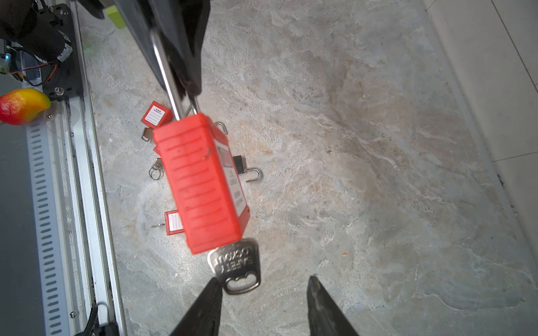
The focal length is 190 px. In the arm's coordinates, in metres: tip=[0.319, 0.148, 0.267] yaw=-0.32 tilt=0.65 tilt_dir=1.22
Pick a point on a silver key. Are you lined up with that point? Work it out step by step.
Silver key: at (237, 266)
Spot straight below the gripper: (257, 288)
Offset right in the image ≈ -0.009 m
Offset up in the image ≈ 0.012 m
Image right, in the arm's axes = (cos(yaw), sin(yaw)) = (cos(-0.32), sin(-0.32)) = (0.949, -0.315)
Image up, in the arm's axes = (-sin(yaw), cos(yaw)) = (0.315, 0.949)
Move = offset right × image right + offset up × image up = -0.009 × (0.949, -0.315) + 0.012 × (0.315, 0.949) = (-0.005, 0.014) m
New position = tip + move = (0.319, 0.148) + (-0.005, 0.014) = (0.314, 0.162) m
Length of the move = √((-0.005)² + 0.014²) = 0.015 m
Lined up (within 0.02 m)? 0.015 < 0.02, so yes
